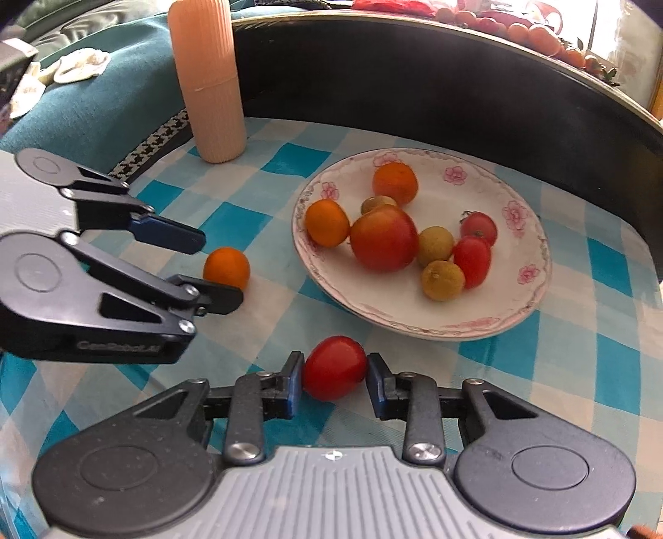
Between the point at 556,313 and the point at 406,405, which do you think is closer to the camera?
the point at 406,405

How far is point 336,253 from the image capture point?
0.689 feet

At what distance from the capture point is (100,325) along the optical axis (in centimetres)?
7.7

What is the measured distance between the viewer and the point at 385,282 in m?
0.202

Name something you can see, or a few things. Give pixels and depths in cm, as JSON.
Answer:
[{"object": "flowered plate", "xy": [526, 274], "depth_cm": 18.3}, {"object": "ribbed peach cylinder", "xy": [209, 83], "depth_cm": 22.6}, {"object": "red tomato", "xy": [335, 367], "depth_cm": 13.5}]

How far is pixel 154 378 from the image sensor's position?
172 millimetres

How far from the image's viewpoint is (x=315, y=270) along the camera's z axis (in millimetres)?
179

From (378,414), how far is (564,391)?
0.488ft

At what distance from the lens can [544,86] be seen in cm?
18.5

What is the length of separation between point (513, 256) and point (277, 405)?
0.644ft

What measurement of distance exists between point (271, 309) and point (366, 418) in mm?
93

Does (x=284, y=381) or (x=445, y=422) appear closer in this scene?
(x=284, y=381)

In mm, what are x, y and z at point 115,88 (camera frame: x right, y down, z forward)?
(-228, -210, 211)

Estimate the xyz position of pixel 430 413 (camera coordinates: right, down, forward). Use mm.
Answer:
(26, 33, 74)

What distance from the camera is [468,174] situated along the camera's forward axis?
9.45 inches

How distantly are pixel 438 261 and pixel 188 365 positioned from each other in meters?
0.175

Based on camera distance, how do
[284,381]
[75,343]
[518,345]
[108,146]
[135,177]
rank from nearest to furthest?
[75,343]
[284,381]
[518,345]
[108,146]
[135,177]

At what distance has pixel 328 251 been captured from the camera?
0.682ft
